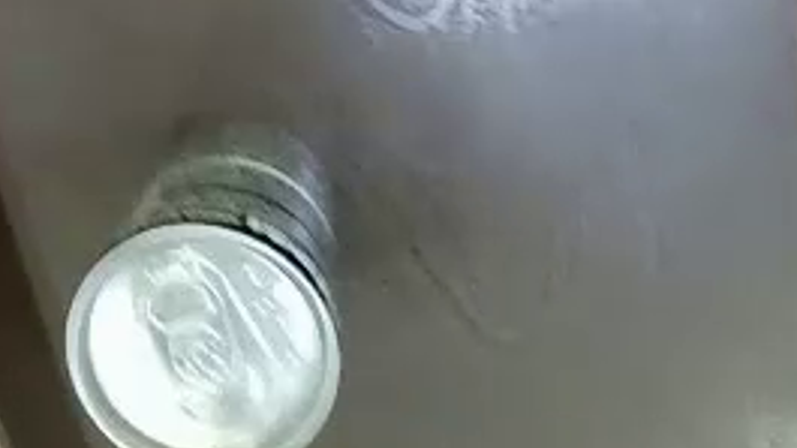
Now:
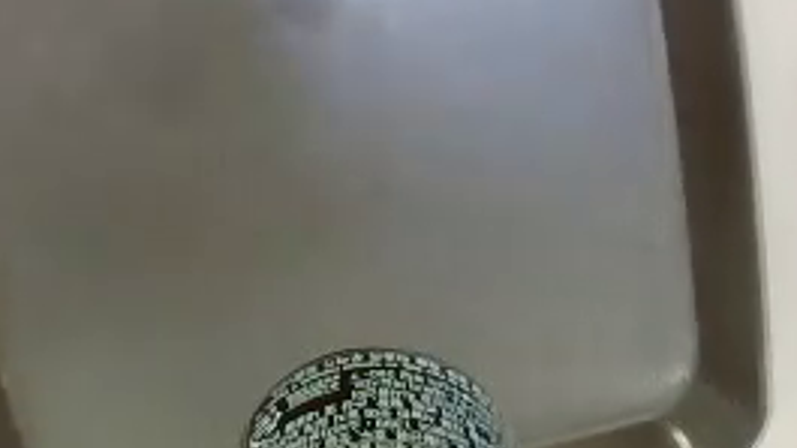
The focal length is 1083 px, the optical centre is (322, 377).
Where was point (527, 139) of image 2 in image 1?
[683, 283]
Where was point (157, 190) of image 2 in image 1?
hidden
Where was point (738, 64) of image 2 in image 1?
out of view
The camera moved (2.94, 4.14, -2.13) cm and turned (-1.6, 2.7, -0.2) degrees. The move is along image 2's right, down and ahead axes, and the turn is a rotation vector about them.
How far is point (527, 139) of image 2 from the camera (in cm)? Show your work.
Match in image 1: (683, 283)
Lens distortion: too large to triangulate
Estimated depth ≈ 35.4 cm
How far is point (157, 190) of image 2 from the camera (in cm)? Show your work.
Match in image 1: hidden, so can't triangulate
Estimated depth ≈ 35.3 cm
